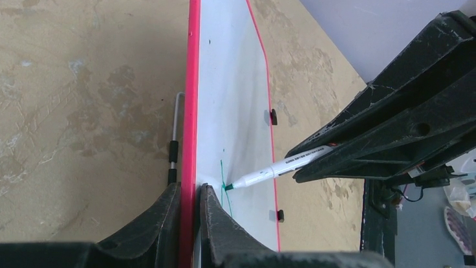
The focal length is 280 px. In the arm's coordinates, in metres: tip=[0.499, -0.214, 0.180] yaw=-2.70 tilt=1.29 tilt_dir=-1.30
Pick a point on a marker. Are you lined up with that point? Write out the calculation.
Marker: pixel (292, 164)
Going straight down, the gripper lands at: (110, 223)
Offset right in the picture ≈ 0.076 m
Offset up in the picture ≈ 0.027 m
Picture right, in the arm's axes = (cos(yaw), sin(yaw)) = (cos(-2.70), sin(-2.70)) = (-0.904, -0.427)
Picture up, in the arm's axes = (-sin(yaw), cos(yaw)) = (0.427, -0.904)
Move = offset right × picture right + offset up × picture up = 0.076 × (-0.904, -0.427) + 0.027 × (0.427, -0.904) = (-0.057, -0.057) m
New position = tip + move = (0.499, -0.214) + (-0.057, -0.057) = (0.442, -0.271) m
Distance to move = √((-0.057)² + (-0.057)²) = 0.081 m
Lined up (within 0.02 m)? 0.081 ≥ 0.02, so no
